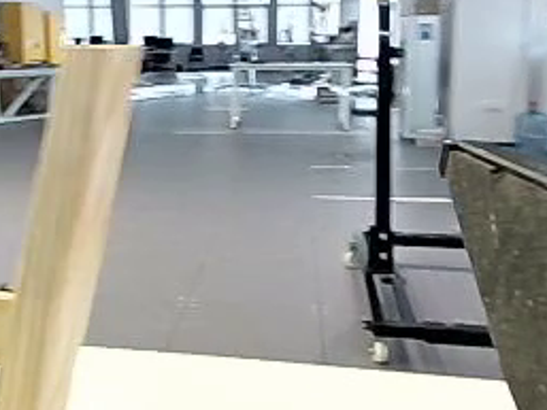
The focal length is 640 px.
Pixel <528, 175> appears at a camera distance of 8.4 centimeters.
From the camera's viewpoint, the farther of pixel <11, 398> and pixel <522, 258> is pixel <11, 398>.
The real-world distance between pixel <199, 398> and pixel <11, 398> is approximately 27.6 centimeters.
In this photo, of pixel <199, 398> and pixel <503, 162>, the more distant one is pixel <199, 398>.
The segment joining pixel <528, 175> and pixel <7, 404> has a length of 15.3 centimeters.
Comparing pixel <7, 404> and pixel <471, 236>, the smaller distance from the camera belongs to pixel <471, 236>.
